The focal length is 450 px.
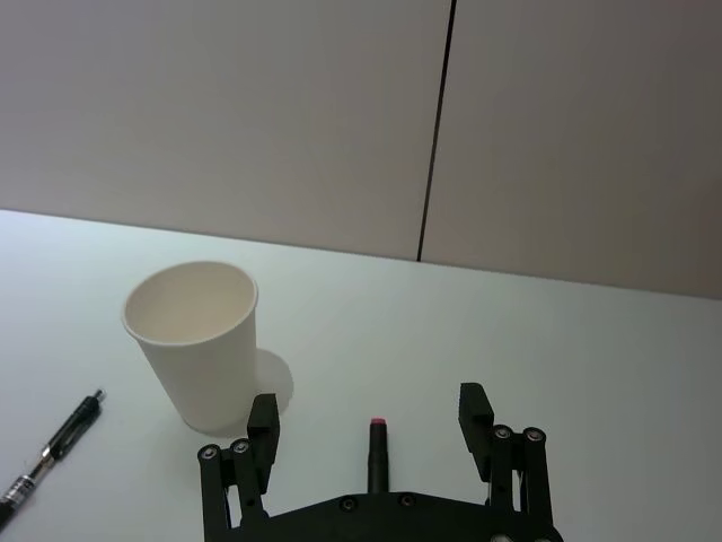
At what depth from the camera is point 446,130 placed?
44.1 centimetres

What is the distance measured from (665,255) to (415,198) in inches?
10.95

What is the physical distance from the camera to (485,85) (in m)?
0.409

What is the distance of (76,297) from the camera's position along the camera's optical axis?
1.612 ft

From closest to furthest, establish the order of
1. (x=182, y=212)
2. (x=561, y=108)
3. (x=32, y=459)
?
(x=32, y=459), (x=561, y=108), (x=182, y=212)

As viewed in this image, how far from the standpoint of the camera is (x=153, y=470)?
0.346 m

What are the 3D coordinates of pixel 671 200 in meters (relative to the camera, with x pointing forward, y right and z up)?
(0.441, 0.313, 0.071)

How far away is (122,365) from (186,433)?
0.106m

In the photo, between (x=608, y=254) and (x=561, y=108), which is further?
(x=608, y=254)

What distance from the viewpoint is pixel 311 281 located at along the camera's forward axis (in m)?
0.526

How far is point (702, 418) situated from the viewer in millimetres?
408

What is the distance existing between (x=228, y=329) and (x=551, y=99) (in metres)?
0.346

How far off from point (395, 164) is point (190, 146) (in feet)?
0.767

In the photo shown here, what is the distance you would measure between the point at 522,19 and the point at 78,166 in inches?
20.59

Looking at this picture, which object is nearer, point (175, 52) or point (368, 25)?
point (368, 25)

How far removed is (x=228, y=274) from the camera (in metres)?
0.351

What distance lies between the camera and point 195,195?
54.3 cm

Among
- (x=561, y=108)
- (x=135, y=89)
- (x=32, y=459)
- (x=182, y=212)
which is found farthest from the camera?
(x=182, y=212)

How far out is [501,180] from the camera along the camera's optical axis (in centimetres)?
46.2

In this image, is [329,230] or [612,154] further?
[329,230]

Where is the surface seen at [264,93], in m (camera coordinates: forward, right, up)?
(0.451, -0.096, 0.181)

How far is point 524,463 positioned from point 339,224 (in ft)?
1.347

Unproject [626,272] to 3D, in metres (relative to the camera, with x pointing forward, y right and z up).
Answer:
(0.503, 0.306, -0.002)
